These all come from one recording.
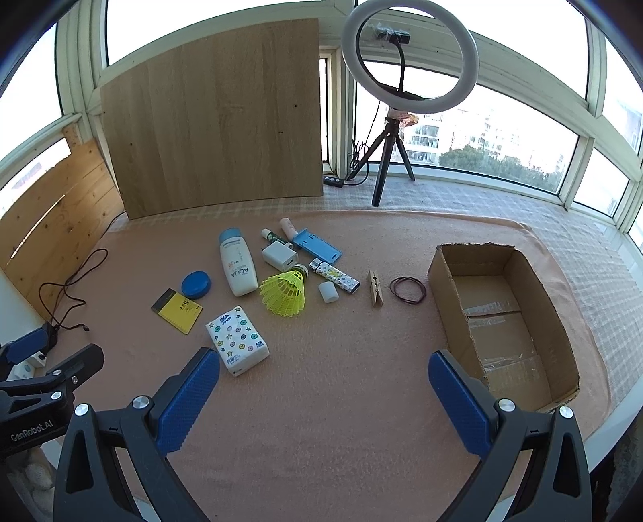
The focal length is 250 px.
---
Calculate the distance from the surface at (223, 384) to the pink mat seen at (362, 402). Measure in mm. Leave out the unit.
163
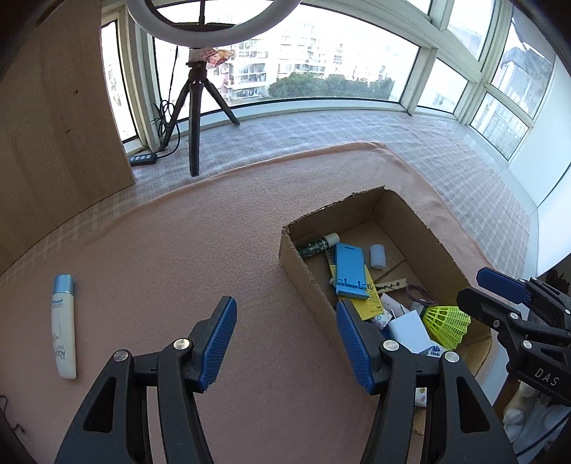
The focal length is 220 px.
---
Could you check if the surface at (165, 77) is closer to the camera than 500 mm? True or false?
true
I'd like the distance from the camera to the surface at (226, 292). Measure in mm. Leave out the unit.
234
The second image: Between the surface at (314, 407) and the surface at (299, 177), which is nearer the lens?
surface at (314, 407)
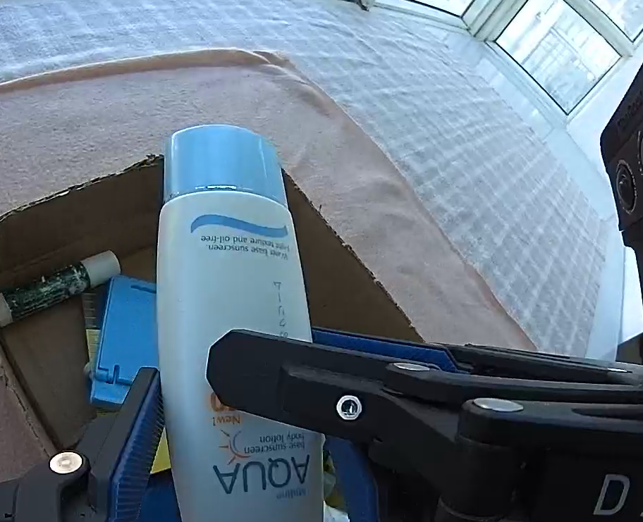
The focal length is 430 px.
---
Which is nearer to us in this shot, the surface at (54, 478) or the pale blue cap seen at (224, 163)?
surface at (54, 478)
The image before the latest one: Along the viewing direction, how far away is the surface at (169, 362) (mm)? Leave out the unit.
60
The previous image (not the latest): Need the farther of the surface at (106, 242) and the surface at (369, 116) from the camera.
surface at (369, 116)
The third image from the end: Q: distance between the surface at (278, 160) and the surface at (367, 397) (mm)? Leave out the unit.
465
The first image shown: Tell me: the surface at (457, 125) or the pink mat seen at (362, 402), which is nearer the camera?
pink mat seen at (362, 402)
